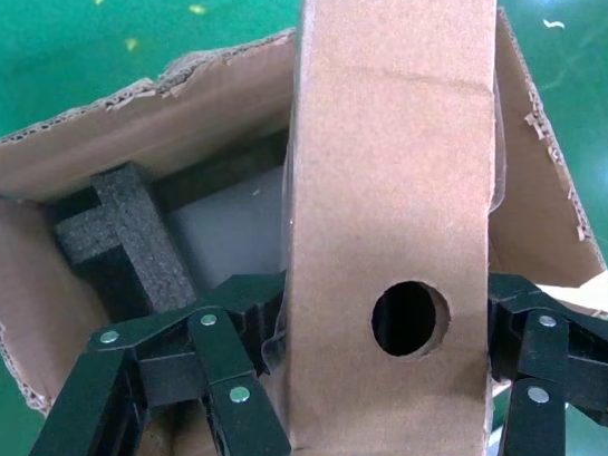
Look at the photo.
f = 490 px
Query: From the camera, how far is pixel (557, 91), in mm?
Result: Around 547 mm.
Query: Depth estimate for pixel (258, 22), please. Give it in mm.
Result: Around 514 mm.
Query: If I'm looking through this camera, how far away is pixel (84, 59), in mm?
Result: Around 497 mm.
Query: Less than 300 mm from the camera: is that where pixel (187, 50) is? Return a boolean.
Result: False
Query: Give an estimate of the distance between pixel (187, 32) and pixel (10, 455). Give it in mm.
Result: Around 443 mm.
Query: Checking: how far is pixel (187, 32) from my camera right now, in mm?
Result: Around 507 mm.
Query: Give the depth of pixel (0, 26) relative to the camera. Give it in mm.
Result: Around 490 mm.
